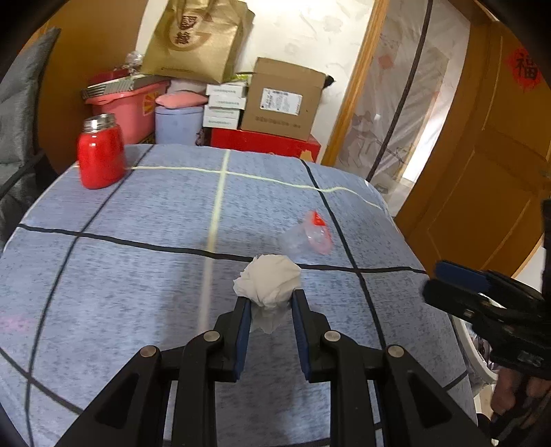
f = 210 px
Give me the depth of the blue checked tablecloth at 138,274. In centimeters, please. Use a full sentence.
The camera sees the blue checked tablecloth at 138,274 at a depth of 15.4 cm.

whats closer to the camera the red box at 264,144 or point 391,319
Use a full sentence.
Between the red box at 264,144 and point 391,319, the one more in the foreground is point 391,319.

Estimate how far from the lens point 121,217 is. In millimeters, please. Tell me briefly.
Measured from the camera, point 121,217 is 195 mm away.

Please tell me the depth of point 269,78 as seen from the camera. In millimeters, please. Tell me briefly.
The range from the camera to point 269,78 is 520 mm.

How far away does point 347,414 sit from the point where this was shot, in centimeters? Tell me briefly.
Measured from the camera, point 347,414 is 4.1 cm away.

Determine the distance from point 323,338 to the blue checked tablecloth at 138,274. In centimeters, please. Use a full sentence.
The 3D distance between point 323,338 and the blue checked tablecloth at 138,274 comes to 15.7 cm.

